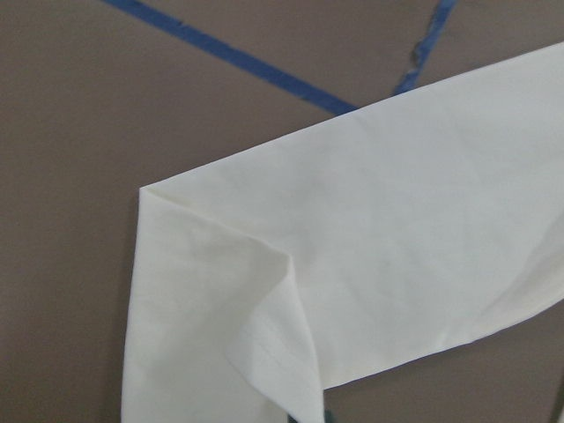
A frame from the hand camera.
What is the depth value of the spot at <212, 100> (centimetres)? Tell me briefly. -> That's 23.3cm.
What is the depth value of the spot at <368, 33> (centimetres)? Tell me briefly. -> That's 24.2cm.
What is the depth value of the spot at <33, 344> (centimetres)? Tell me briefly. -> That's 21.1cm.
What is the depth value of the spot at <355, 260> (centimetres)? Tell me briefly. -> That's 22.3cm.
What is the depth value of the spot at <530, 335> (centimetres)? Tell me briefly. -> That's 22.0cm.
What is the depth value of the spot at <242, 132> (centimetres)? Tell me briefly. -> That's 23.0cm.
